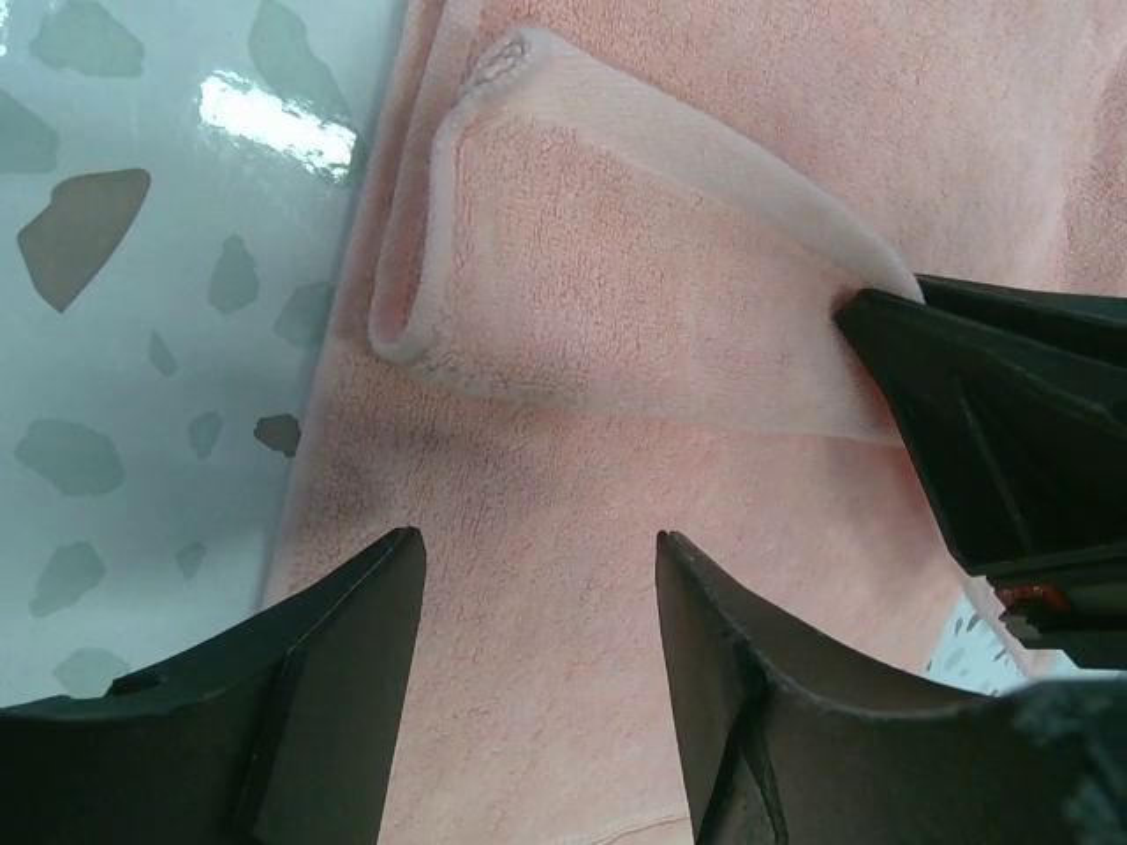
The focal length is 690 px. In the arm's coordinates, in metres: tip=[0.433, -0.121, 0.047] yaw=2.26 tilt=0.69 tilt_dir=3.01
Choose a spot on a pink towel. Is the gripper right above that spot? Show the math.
Pink towel: pixel (957, 122)
Where the gripper would land: (473, 481)
Gap right in the picture ~ 0.159 m
Gap up in the picture ~ 0.087 m
Picture right, in the arm's axes = (cos(yaw), sin(yaw)) = (cos(2.26), sin(2.26)) = (-0.636, 0.772)
Picture up, in the arm's axes = (-sin(yaw), cos(yaw)) = (-0.772, -0.636)
Move = gap right * picture right + gap up * picture up = 0.159 * (-0.636, 0.772) + 0.087 * (-0.772, -0.636) = (-0.168, 0.067) m
Goal = tip + move = (0.433, -0.121) + (-0.168, 0.067) = (0.265, -0.054) m
Distance to move = sqrt((-0.168)**2 + 0.067**2) = 0.181 m
Lined up (within 0.02 m)? 0.181 >= 0.02, so no
